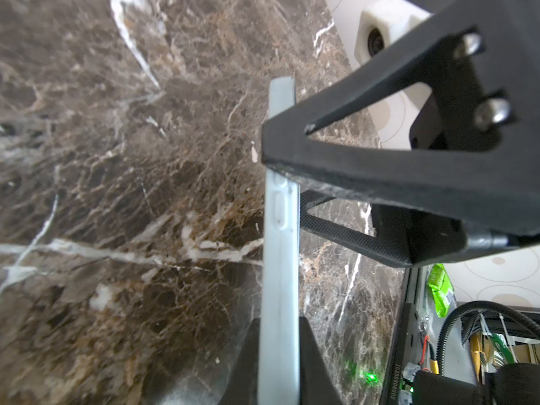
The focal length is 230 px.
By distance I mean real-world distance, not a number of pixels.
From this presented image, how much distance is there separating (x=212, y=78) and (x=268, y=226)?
0.120 m

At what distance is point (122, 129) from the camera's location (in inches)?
4.32

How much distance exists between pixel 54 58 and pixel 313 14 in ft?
0.884

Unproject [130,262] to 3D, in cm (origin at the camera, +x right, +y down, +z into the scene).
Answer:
(-6.2, 2.5, 10.2)

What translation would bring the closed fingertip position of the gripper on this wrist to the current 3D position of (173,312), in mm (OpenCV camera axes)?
(-48, -2, 16)

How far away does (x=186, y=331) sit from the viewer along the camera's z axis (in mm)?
112

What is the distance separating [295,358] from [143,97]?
0.423 ft

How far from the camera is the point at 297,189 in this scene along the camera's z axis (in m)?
0.078

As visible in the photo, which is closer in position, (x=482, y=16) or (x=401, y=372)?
(x=482, y=16)

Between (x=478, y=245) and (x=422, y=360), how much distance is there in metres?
0.272

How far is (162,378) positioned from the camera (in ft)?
0.337

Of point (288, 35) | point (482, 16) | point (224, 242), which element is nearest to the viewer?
point (482, 16)

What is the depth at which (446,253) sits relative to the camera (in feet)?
0.322

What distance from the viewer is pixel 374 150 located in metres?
0.064

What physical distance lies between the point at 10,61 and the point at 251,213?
121 mm

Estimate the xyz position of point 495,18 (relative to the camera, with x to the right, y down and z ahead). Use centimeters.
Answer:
(6.1, -4.7, 5.9)

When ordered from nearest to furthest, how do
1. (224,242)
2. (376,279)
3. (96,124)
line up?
(96,124), (224,242), (376,279)

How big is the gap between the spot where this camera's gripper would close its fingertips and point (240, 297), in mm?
46

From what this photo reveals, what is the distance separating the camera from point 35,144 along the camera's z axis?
8.9 cm

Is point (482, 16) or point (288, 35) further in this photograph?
point (288, 35)

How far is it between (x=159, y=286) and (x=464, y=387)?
0.291 meters

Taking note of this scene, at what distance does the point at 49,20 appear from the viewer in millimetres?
99

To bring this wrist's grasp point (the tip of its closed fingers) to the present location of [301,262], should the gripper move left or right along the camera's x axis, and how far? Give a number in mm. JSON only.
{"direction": "right", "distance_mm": 23}

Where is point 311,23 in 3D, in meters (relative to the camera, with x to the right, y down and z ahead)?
(0.048, -0.193, 0.261)

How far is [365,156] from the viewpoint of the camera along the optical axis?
6.4 centimetres

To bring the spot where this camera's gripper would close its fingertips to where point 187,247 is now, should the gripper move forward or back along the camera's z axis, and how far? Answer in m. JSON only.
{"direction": "forward", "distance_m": 0.026}

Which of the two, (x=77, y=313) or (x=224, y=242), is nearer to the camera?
(x=77, y=313)
